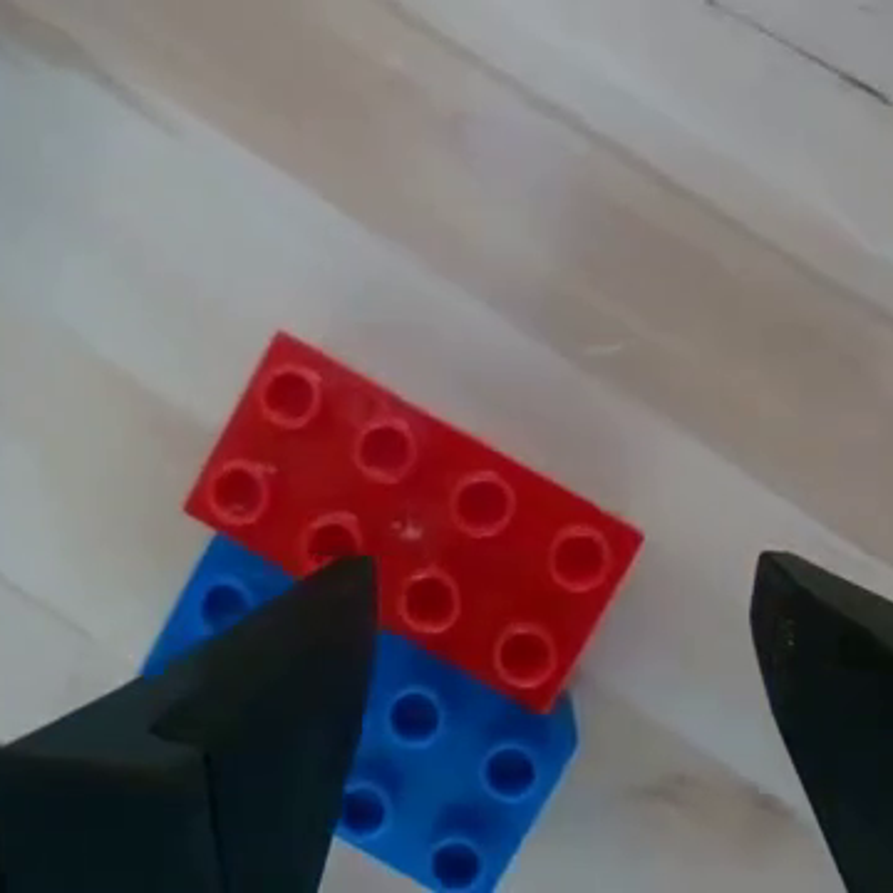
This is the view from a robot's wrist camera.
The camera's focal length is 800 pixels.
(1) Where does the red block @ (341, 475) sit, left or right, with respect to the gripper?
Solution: Left
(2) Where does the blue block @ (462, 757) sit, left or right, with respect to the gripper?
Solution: Left
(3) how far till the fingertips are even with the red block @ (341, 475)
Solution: 1.3 cm
